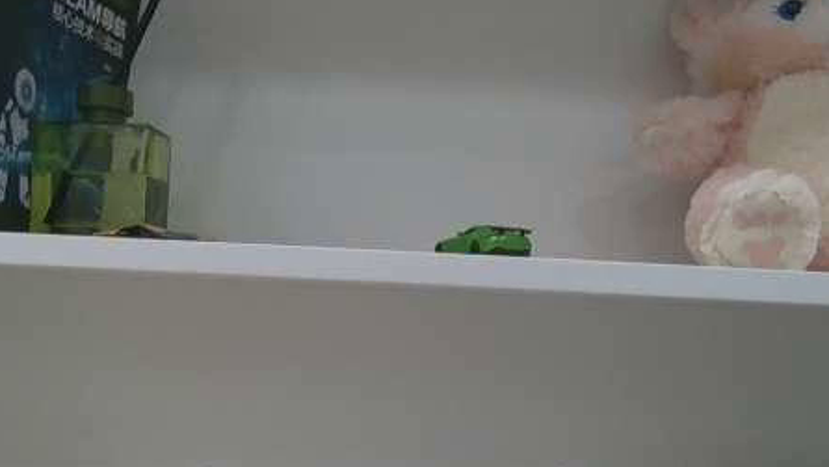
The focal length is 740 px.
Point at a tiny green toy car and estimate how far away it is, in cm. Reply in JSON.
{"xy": [487, 237], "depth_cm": 46.8}
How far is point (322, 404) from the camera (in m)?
0.65
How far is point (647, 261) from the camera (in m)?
0.63
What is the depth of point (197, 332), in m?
0.66
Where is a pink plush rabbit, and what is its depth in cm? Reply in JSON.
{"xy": [802, 134], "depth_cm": 50.2}
